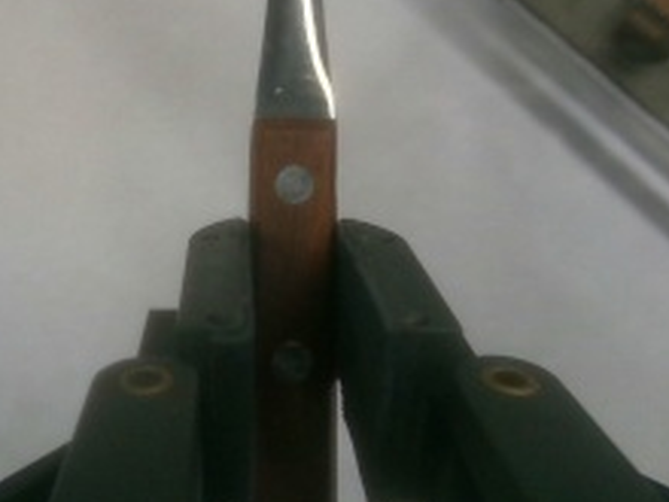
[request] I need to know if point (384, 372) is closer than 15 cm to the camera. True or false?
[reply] True
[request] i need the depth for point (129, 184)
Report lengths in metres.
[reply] Roughly 0.187 m
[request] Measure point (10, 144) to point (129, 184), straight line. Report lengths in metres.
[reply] Roughly 0.039 m
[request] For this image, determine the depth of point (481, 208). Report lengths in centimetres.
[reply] Roughly 19.5 cm
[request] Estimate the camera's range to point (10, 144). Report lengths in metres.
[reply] Roughly 0.185 m
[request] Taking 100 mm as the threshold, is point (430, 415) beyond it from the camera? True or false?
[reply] False
